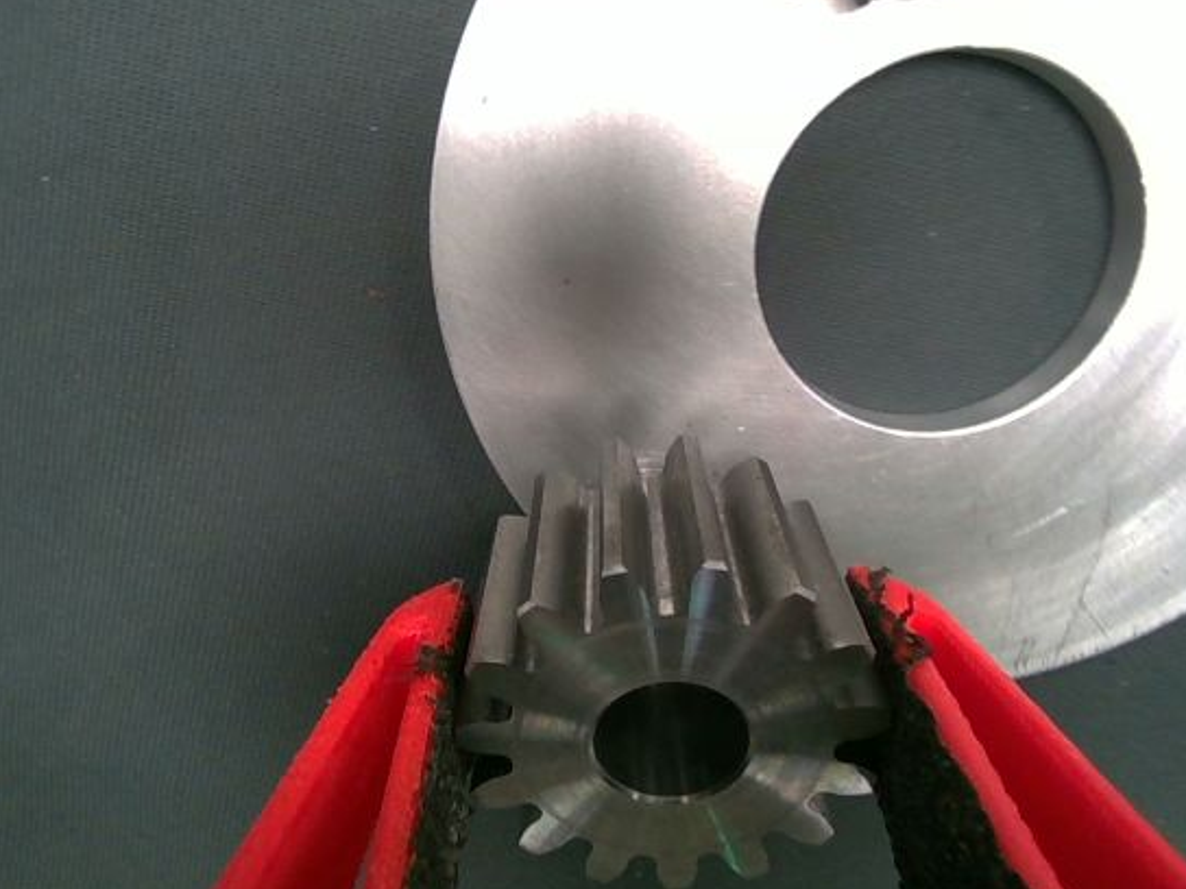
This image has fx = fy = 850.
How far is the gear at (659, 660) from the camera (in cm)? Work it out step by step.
Real span ≈ 3.8 cm
Edge pixels: (475, 638), (877, 687)
Span in the image = √((877 − 475)² + (687 − 638)²) = 405 px
Distance from the camera = focal length × real span ÷ span in the image = 850 × 3.8 ÷ 405 = 8.0 cm
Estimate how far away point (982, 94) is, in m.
0.108
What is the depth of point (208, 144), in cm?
11.6
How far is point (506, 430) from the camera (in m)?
0.119
